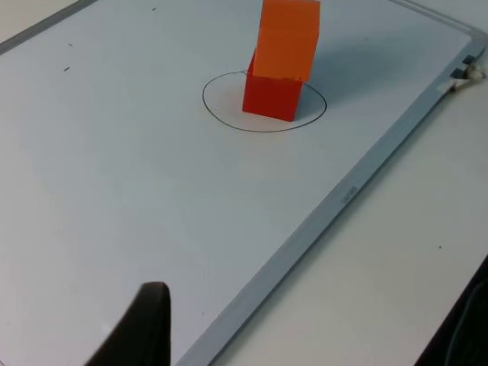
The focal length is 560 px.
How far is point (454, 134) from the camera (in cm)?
52.5
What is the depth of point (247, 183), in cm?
48.1
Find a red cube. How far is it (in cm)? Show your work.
Pixel: (270, 95)
Edges: (245, 84), (300, 96)
Size in pixels = √((300 − 245)² + (96 − 84)²) = 56 px
Real size ≈ 5.0 cm
Depth = focal length × real size / size in pixels = 560 × 5.0 / 56 = 50.0 cm
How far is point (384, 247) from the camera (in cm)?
44.5
